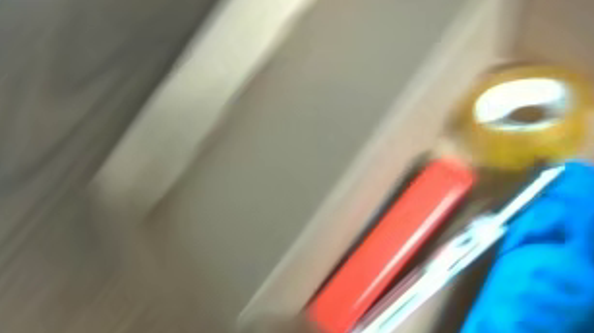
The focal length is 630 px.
farther from viewpoint point (326, 134) vs point (182, 161): point (182, 161)
closest to lens, point (343, 217) or point (117, 328): point (343, 217)
camera range to point (556, 66) (cm): 33
camera-to-point (511, 138) distance (cm): 32
